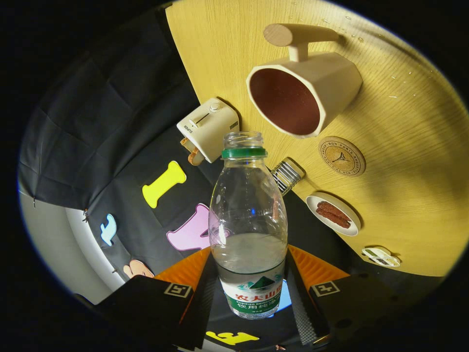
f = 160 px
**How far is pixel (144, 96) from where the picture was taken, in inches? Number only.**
27

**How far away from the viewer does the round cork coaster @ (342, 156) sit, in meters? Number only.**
0.24

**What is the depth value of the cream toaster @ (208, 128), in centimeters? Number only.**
40

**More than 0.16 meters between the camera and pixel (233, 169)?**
No.

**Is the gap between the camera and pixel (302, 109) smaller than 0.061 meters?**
No.

